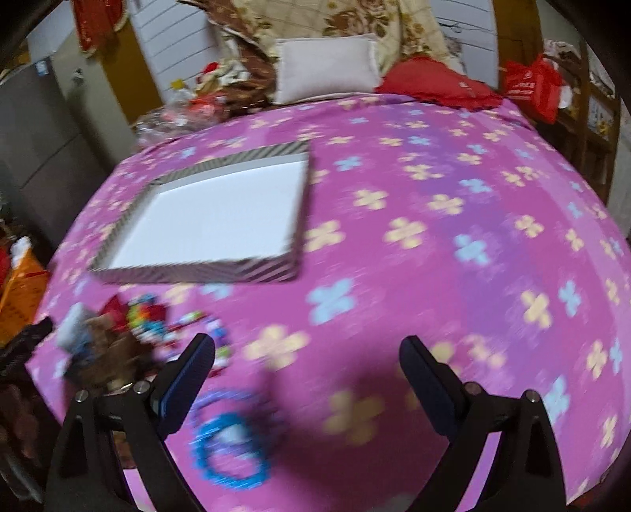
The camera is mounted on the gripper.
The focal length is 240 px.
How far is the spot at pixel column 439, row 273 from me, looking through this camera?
18.6 cm
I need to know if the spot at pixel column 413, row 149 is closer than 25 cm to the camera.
no
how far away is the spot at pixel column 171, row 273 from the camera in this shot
22.3 cm
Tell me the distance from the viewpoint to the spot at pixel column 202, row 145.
54.9 cm
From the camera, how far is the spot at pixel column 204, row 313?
20.8 cm
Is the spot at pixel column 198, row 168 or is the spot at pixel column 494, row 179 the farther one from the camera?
the spot at pixel column 198, row 168
